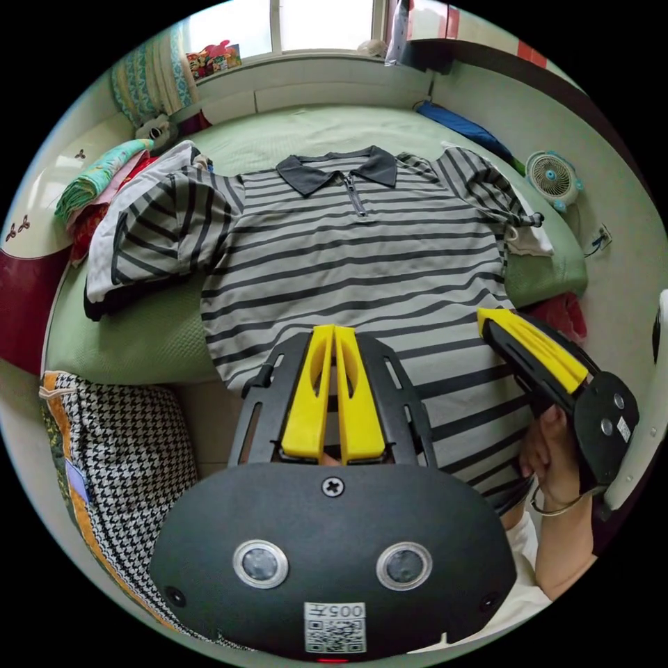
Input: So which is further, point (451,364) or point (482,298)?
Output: point (482,298)
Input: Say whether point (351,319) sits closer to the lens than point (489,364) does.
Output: nope
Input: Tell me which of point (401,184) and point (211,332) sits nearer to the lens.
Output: point (211,332)
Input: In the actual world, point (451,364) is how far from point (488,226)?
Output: roughly 29.2 centimeters
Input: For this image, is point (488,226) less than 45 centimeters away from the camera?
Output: yep
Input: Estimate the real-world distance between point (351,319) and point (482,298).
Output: roughly 18.1 centimeters
